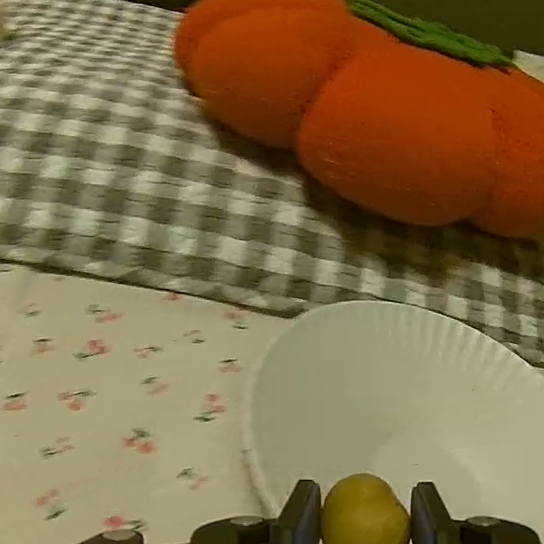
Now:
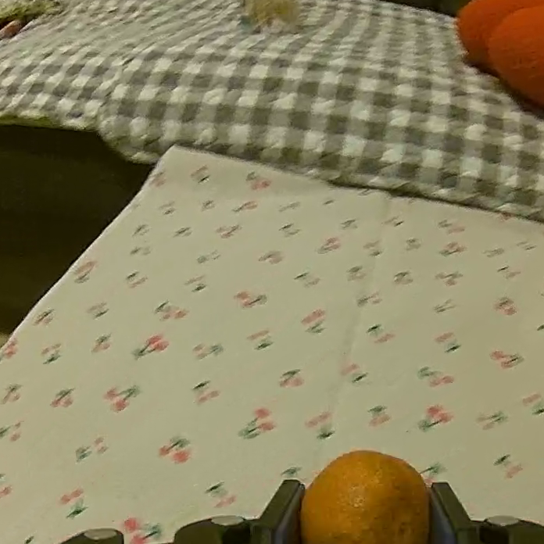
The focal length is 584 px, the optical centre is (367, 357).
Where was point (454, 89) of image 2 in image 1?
[137, 122]
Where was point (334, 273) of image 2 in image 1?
out of view
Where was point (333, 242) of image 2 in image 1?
out of view
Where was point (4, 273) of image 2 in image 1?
out of view
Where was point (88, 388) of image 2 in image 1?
out of view
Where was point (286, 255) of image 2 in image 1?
out of view
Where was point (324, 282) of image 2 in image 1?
out of view
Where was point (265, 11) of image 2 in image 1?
out of view
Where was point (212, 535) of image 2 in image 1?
on the gripper
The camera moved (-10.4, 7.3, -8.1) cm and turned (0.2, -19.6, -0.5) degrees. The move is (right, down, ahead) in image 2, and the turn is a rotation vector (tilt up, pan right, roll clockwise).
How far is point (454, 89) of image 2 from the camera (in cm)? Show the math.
Match in image 1: (137, 122)
Lens distortion: too large to triangulate
Estimated depth ≈ 46.8 cm
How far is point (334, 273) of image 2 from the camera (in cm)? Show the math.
Match in image 1: out of view, so can't triangulate
Estimated depth ≈ 37.1 cm
